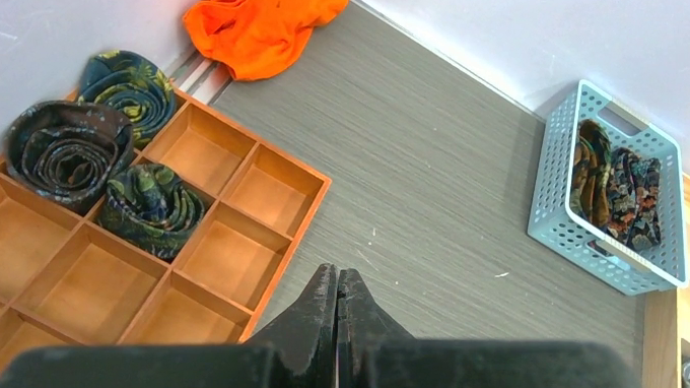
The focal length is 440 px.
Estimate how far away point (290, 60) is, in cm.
58.5
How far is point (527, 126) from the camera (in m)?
0.728
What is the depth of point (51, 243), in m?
0.395
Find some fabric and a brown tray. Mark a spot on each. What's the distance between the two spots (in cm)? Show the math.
Fabric: pixel (69, 142), depth ~ 40.1 cm
Brown tray: pixel (30, 280), depth ~ 34.0 cm
Difference across the image ~ 12.0 cm
Depth difference = 40.1 - 34.0 = 6.1 cm
Distance = sqrt(difference across the image**2 + depth difference**2) = sqrt(12.0**2 + 6.1**2) = 13.5 cm
